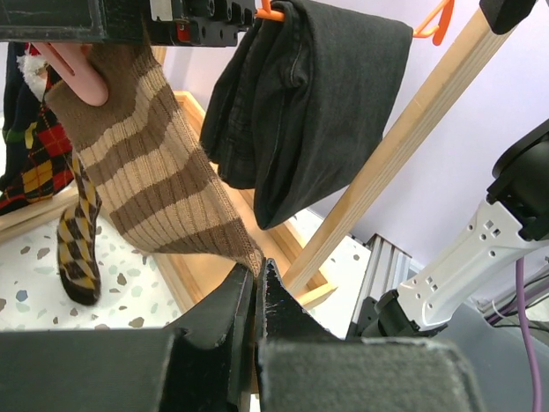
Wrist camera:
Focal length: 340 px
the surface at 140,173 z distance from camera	143 millimetres.
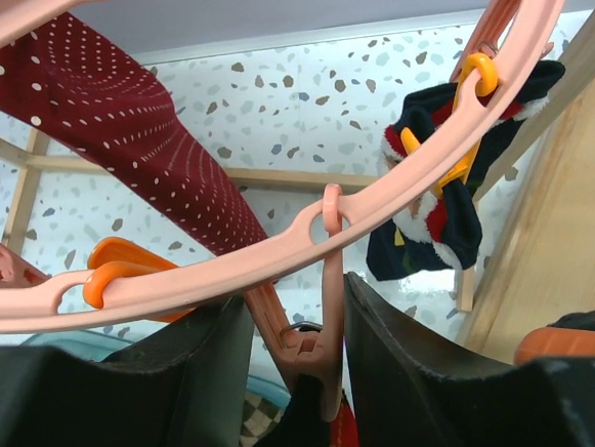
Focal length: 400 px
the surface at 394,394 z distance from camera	64 millimetres.
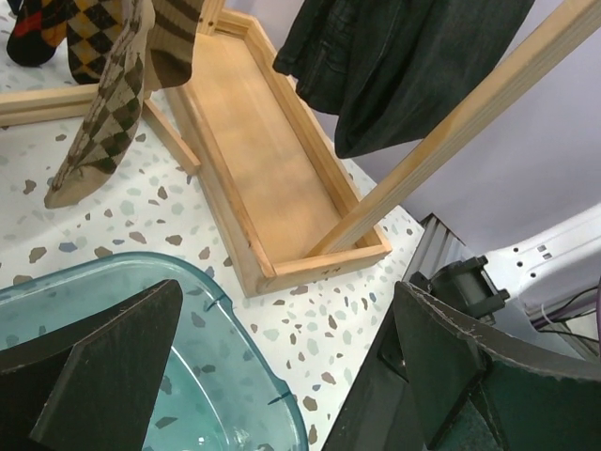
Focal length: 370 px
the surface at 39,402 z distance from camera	68 millimetres.
